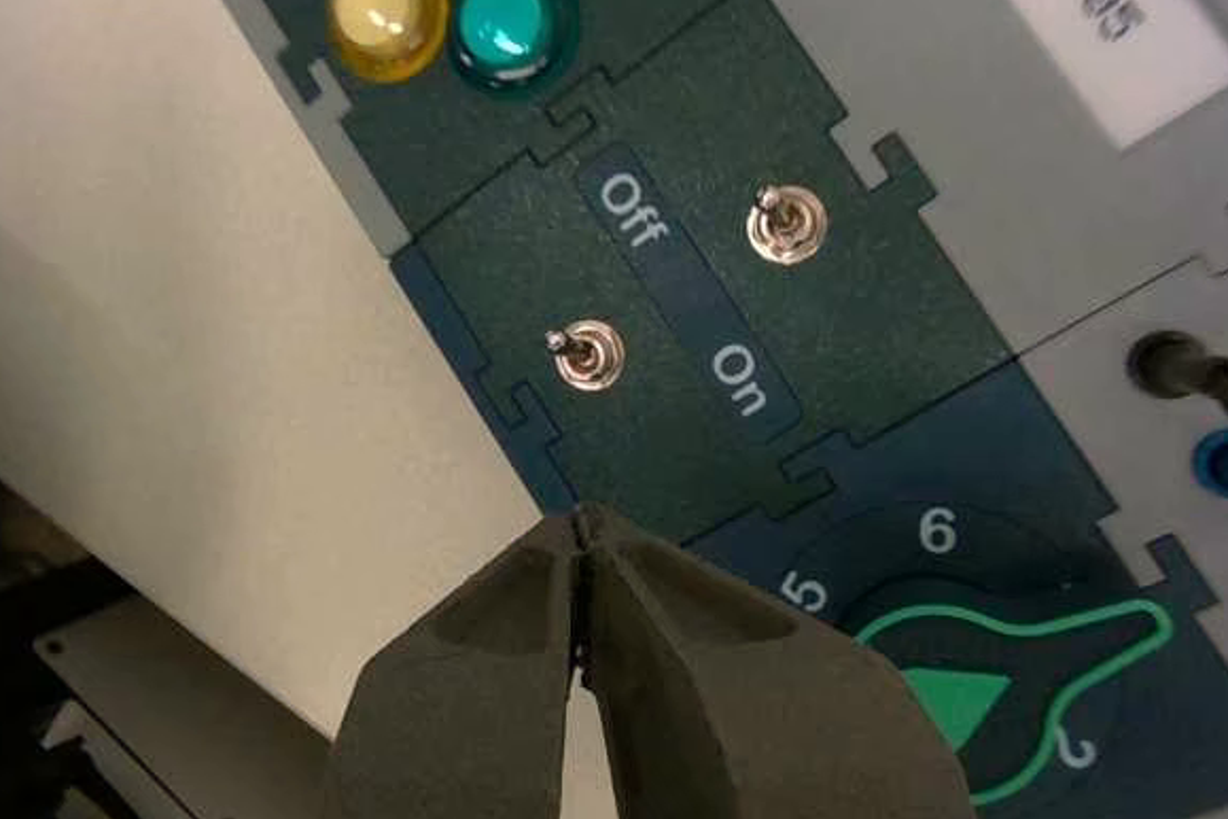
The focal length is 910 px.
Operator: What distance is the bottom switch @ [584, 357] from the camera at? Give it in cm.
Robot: About 22.1 cm.
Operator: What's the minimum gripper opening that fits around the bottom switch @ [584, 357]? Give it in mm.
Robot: About 17 mm.
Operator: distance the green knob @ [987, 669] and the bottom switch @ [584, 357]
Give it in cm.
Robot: About 10.9 cm.
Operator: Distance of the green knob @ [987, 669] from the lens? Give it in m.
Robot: About 0.179 m.
